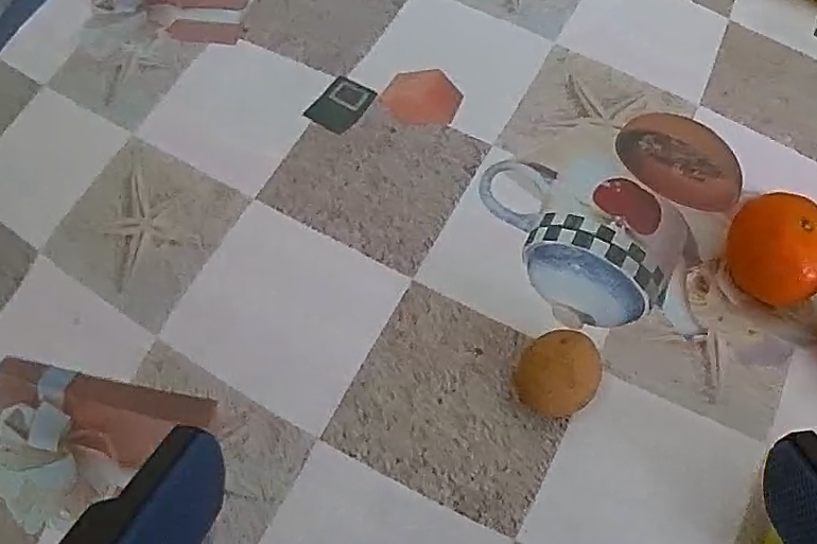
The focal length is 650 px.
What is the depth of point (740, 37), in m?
0.281
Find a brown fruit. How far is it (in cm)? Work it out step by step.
Position in the image: (558, 371)
Edge pixels: (542, 417), (573, 329)
Size in pixels = √((573 − 542)² + (417 − 329)²) = 93 px
Physical size ≈ 2.7 cm
Depth = focal length × physical size ÷ size in pixels = 650 × 2.7 ÷ 93 = 18.9 cm
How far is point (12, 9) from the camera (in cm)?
26.8
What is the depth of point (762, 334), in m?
0.218
